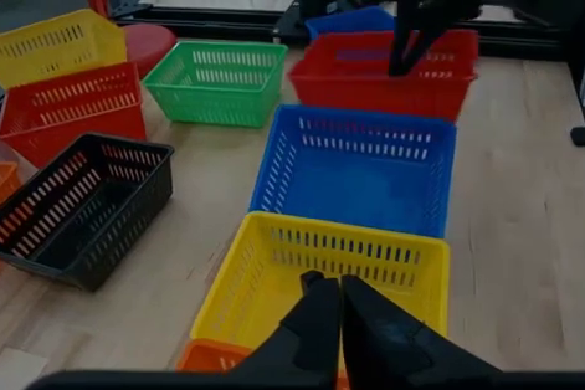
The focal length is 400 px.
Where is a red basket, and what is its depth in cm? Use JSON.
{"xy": [358, 60], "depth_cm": 50.8}
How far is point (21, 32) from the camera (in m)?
0.50
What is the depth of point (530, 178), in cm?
42.8
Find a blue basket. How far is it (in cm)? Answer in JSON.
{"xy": [355, 168], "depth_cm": 41.1}
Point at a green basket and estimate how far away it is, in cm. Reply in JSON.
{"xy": [217, 92], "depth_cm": 47.3}
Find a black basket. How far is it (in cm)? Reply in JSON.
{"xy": [65, 229], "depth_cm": 40.0}
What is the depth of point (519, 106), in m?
0.54
